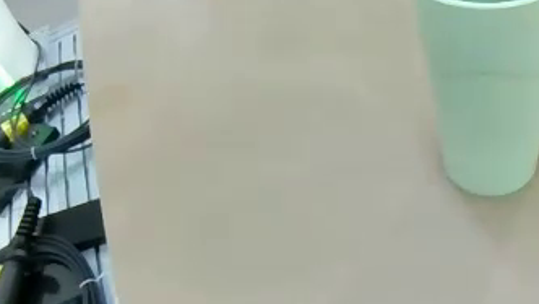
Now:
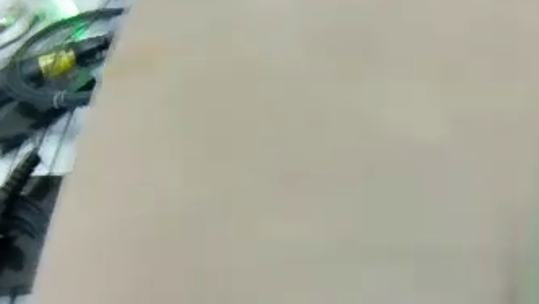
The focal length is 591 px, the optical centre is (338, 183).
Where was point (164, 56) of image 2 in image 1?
[134, 87]
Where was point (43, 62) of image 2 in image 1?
[5, 128]
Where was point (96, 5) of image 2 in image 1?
[31, 70]
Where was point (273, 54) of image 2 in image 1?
[219, 64]
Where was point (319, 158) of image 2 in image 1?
[281, 122]
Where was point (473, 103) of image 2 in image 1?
[373, 58]
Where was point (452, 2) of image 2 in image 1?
out of view
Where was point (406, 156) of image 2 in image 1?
[340, 104]
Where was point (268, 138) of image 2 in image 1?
[241, 120]
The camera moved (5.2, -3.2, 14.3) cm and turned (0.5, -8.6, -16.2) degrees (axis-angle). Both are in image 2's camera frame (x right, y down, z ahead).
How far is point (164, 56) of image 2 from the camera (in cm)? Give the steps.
In image 1: (134, 87)
Lens distortion: too large to triangulate
Depth ≈ 44.2 cm
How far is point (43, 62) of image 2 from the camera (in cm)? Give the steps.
In image 1: (5, 128)
Lens distortion: too large to triangulate
Depth ≈ 68.5 cm
